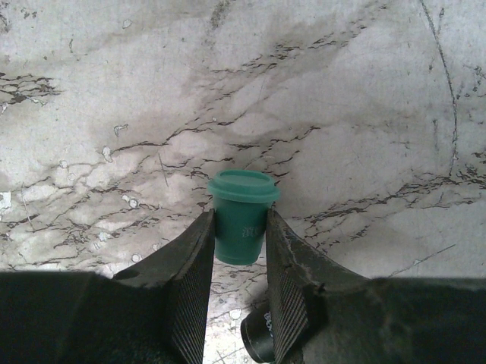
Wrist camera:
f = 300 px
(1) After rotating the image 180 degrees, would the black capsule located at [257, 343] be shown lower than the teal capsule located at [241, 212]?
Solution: no
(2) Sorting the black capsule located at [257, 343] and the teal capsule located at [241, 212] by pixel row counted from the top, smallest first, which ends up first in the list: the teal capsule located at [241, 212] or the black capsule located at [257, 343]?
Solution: the teal capsule
